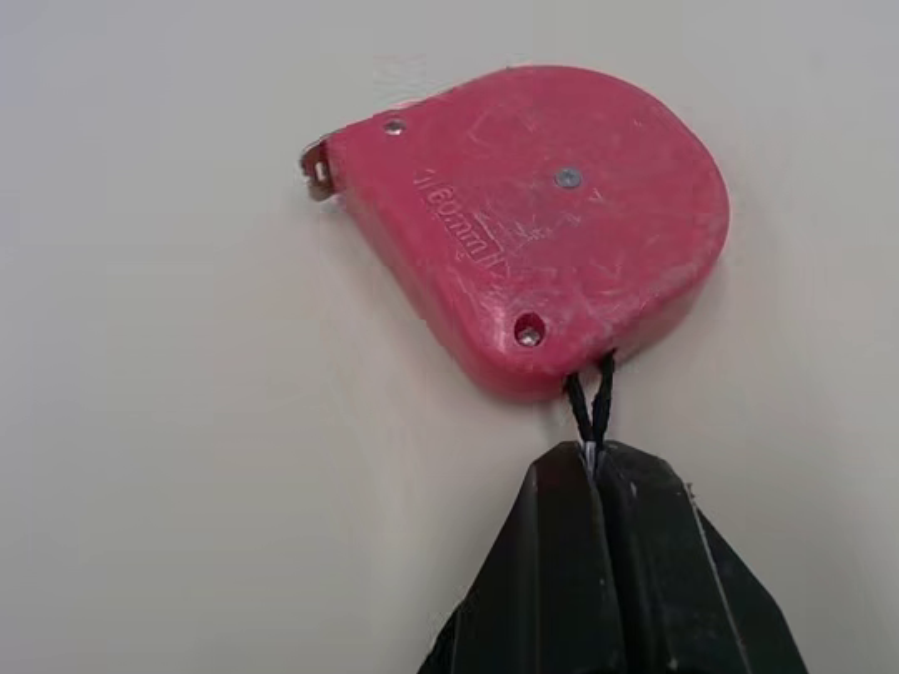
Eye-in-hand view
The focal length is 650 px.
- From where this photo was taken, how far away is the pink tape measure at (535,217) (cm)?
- 9.9 centimeters.
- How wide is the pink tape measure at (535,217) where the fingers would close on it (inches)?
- 2.2 inches.
